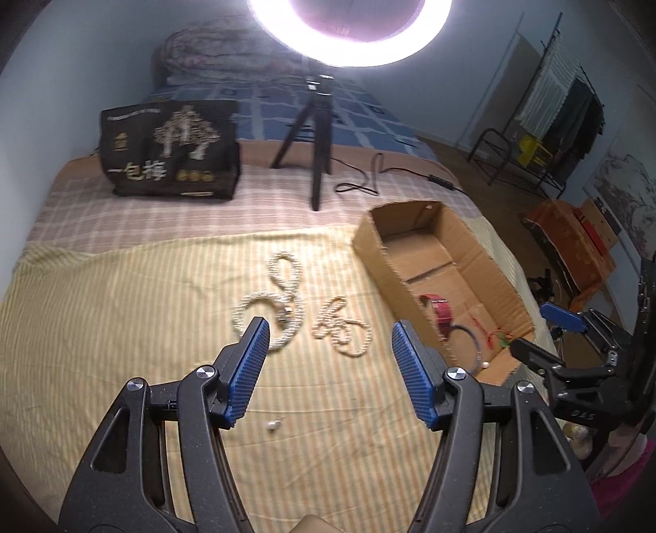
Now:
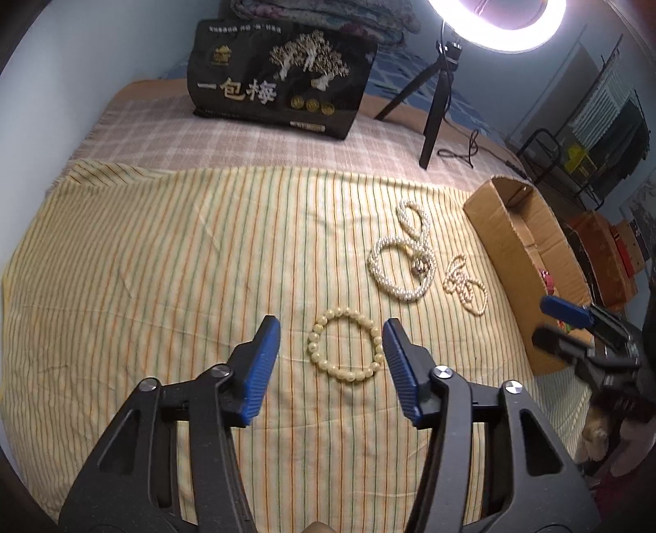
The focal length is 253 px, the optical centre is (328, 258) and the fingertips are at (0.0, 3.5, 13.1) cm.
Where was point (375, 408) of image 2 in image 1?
[242, 443]
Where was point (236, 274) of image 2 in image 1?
[134, 336]
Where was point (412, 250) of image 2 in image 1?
[278, 301]
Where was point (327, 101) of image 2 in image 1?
[205, 169]
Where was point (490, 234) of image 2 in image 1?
[375, 269]
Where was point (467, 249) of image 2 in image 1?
[350, 288]
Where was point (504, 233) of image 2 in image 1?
[382, 267]
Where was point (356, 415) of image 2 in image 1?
[226, 448]
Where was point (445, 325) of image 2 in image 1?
[312, 370]
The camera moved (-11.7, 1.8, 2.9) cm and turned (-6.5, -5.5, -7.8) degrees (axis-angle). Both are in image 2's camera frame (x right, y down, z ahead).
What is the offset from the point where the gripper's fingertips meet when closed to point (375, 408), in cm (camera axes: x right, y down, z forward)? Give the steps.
In image 1: (242, 443)
Lens distortion: too large to triangulate
Depth by eye: about 16.9 cm
Right of the camera: about 3.6 cm
Down from the camera: about 11.6 cm
Offset = (right, down, depth) - fingertips = (3.6, 11.6, 16.9) - (0.0, 3.5, 13.1) = (3.6, 8.1, 3.8) cm
Between the fingers? no
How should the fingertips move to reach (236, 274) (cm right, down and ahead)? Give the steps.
In image 1: (134, 336)
Lens distortion: too large to triangulate
Depth by eye: about 19.3 cm
Right of the camera: about -7.4 cm
Down from the camera: about 1.2 cm
Offset = (right, down, depth) - fingertips = (-7.4, 1.2, 19.3) - (0.0, 3.5, 13.1) = (-7.4, -2.3, 6.2) cm
Between the fingers? no
